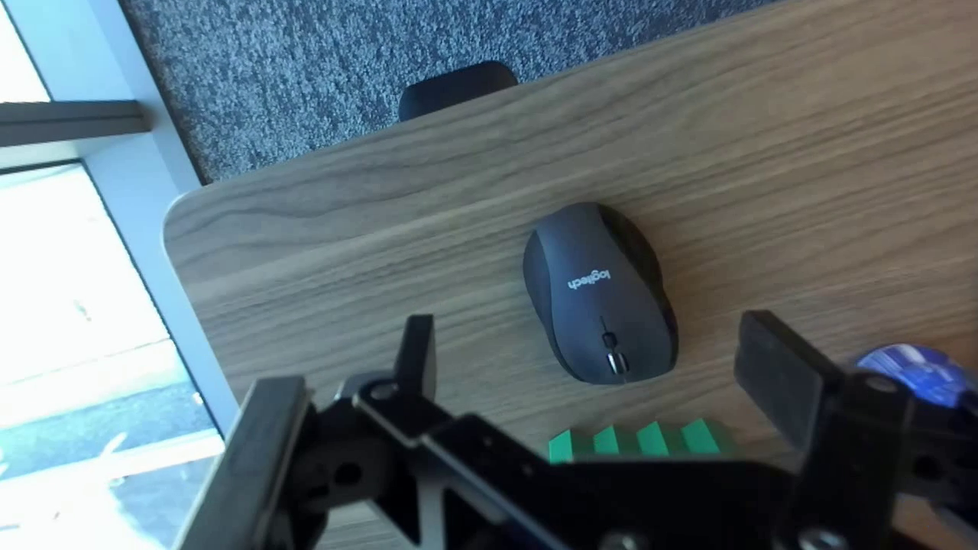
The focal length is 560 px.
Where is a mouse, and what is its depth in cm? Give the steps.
Location: (600, 298)
Endpoints: (568, 205), (628, 383)
Apparent size = sqrt((628 - 568)^2 + (383 - 205)^2) = 188 px
Physical size: about 9.8 cm
Depth = focal length * physical size / apparent size = 560 * 9.8 / 188 = 29.2 cm
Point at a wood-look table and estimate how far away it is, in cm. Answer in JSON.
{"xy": [344, 253], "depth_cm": 31.8}
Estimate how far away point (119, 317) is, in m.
1.156
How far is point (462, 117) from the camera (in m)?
0.291
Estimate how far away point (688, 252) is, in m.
0.298
